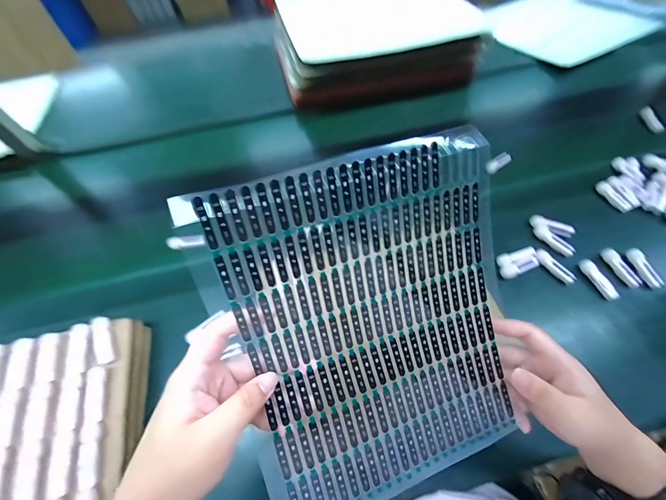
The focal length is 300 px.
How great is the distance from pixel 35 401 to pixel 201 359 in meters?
0.362

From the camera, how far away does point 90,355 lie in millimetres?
399

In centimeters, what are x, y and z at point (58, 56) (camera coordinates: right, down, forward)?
(-155.6, -109.8, 167.1)

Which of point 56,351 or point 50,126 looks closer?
point 56,351

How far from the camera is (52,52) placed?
162.1 centimetres

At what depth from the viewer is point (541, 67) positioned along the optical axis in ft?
2.852

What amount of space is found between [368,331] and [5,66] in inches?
87.12

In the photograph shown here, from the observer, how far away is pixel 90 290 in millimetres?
560

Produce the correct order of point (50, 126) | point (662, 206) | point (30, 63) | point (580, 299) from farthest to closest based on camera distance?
point (30, 63) → point (50, 126) → point (662, 206) → point (580, 299)

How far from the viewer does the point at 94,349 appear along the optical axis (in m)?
0.402

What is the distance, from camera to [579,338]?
1.569 feet

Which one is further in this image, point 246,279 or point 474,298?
point 474,298

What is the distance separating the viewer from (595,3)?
971 mm

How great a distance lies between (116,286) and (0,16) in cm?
177.1

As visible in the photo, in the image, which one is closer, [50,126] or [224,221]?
[224,221]

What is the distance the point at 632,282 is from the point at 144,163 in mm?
1341

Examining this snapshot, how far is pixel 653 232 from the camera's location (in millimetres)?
530

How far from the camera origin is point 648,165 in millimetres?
577

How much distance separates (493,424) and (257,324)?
8.94 inches

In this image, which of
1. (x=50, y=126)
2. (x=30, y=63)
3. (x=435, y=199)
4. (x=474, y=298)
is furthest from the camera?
(x=30, y=63)

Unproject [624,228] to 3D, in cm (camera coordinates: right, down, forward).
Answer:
(53.8, -3.9, 54.4)

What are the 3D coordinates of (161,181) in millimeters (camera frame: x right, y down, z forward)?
(-646, -258, 1114)

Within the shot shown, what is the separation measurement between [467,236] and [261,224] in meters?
0.168
